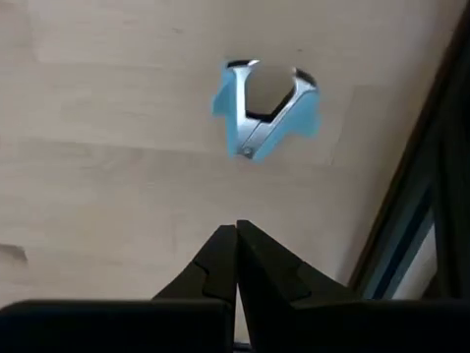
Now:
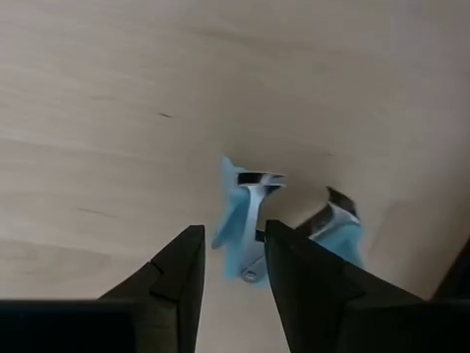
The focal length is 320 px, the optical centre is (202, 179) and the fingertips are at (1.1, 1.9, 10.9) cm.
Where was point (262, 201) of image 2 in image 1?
[245, 77]
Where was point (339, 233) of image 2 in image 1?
[302, 100]
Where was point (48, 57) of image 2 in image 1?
out of view
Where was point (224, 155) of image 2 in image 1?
[222, 57]
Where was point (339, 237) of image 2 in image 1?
[303, 104]
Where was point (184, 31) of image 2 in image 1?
out of view
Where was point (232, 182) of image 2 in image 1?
[224, 69]
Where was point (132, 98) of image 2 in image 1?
[152, 20]
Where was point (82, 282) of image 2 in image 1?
[127, 174]
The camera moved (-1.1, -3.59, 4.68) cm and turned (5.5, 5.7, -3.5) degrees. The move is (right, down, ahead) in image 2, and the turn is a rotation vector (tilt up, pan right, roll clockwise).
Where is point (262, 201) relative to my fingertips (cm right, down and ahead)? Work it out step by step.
Same point in image 1: (245, 77)
Lens distortion: small
With the camera's turn undone = (245, 77) rotated by (-5.5, -5.7, 3.5) degrees = (217, 112)
Parallax in y = 112 − 201 = -89 px
Pixels from centre = 112 − 179 = -67 px
Depth = (focal length × move down − pixels from centre × move ahead) / parallax = (320 × (-3.59) − (-67) × 4.68) / (-89) = (-1148.8 − (-313.56)) / (-89) = -835.24 / (-89) = 9.4 cm
Right of the camera = (x − centre x) × depth / focal length = (262 − 202) × 9.4 / 320 = 1.8 cm
Down from the camera = (y − centre y) × depth / focal length = (201 − 179) × 9.4 / 320 = 0.6 cm
Offset = (right, down, depth) − fingertips = (1.8, 0.6, 9.4) − (1.1, 1.9, 10.9) = (0.7, -1.3, -1.5) cm
Between the fingers? maybe
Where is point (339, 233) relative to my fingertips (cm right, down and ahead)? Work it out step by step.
Same point in image 1: (302, 100)
Lens distortion: small
With the camera's turn undone = (302, 100) rotated by (-5.5, -5.7, 3.5) degrees = (270, 139)
Parallax in y = 139 − 233 = -94 px
Pixels from centre = 139 − 179 = -40 px
Depth = (focal length × move down − pixels from centre × move ahead) / parallax = (320 × (-3.59) − (-40) × 4.68) / (-94) = (-1148.8 − (-187.2)) / (-94) = -961.6 / (-94) = 10.2 cm
Right of the camera = (x − centre x) × depth / focal length = (339 − 202) × 10.2 / 320 = 4.4 cm
Down from the camera = (y − centre y) × depth / focal length = (233 − 179) × 10.2 / 320 = 1.7 cm
Offset = (right, down, depth) − fingertips = (4.4, 1.7, 10.2) − (1.1, 1.9, 10.9) = (3.3, -0.2, -0.7) cm
Between the fingers? maybe
